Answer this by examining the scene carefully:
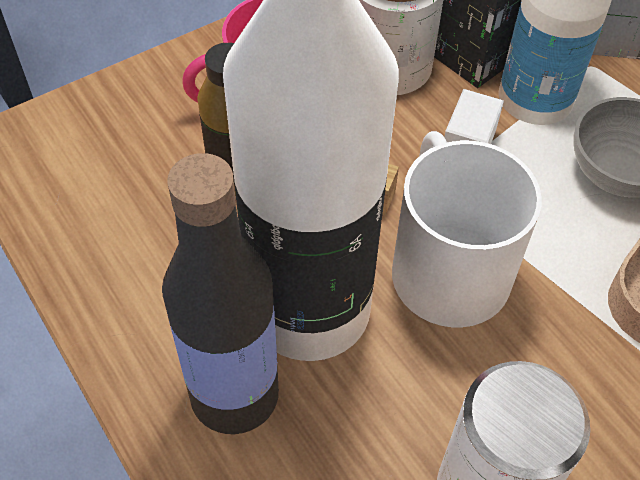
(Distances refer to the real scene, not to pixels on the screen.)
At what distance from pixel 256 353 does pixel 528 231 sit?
0.616 feet

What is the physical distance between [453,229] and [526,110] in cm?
13.3

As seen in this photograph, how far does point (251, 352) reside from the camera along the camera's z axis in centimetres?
49.1

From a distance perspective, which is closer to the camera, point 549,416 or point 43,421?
point 549,416

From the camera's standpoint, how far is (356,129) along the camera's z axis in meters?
0.417

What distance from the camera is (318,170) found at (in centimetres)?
43.4

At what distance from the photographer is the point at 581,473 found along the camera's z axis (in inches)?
22.13

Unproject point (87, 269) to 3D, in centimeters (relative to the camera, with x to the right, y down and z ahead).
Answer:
(-17.1, 2.2, 64.5)

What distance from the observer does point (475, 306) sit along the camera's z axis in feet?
1.965

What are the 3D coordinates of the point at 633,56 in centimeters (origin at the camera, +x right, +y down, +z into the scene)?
(27.8, -16.2, 77.5)

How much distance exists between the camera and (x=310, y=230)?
1.562 ft

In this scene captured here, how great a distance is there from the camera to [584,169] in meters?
0.670

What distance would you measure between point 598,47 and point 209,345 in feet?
1.588

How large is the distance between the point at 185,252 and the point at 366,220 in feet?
0.366

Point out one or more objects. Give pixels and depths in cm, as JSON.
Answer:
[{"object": "mug", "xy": [465, 212], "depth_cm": 64.9}, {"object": "block", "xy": [474, 118], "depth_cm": 68.3}]

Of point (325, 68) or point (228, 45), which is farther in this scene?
point (228, 45)

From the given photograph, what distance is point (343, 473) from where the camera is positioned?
0.560 m

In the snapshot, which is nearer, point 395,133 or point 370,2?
point 370,2
